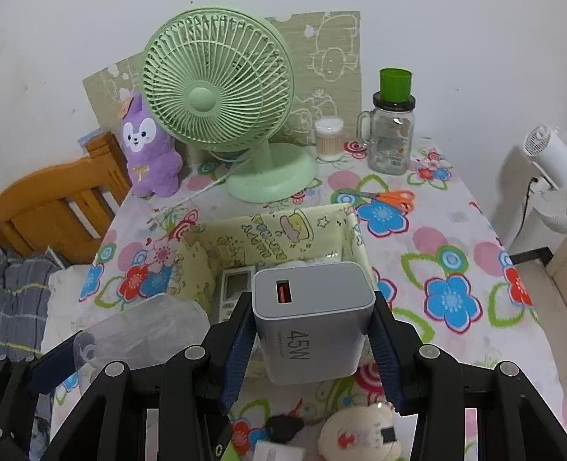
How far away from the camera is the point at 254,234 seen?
320 millimetres

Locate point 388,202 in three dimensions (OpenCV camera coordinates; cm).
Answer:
(16.9, -4.6, 42.7)

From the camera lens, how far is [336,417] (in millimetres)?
228

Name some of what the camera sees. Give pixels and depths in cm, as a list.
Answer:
- small white box (278, 459): 19.4 cm
- round cream case (359, 439): 20.6 cm
- yellow patterned fabric basket (269, 231): 32.0 cm
- purple plush (149, 150): 48.2 cm
- cotton swab jar (330, 138): 49.2 cm
- green desk fan (219, 100): 30.2 cm

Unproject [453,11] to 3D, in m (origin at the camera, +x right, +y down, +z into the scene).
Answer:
(0.323, -0.439, 0.342)

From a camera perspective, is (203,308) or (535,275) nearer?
(203,308)

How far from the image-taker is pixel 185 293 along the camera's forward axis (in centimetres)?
27.8

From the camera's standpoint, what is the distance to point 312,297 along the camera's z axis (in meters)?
0.10

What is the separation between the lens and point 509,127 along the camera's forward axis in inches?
20.25

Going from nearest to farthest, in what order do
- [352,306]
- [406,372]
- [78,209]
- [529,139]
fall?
[406,372] < [352,306] < [529,139] < [78,209]

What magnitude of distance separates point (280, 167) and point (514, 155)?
0.68 meters

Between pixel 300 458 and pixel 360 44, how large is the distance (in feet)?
2.05

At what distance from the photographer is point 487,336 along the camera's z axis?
0.25 meters

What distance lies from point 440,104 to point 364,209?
0.34 metres

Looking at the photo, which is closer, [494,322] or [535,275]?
[494,322]

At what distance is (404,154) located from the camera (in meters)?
0.43

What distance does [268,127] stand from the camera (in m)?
0.36

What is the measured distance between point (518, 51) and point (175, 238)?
0.84 meters
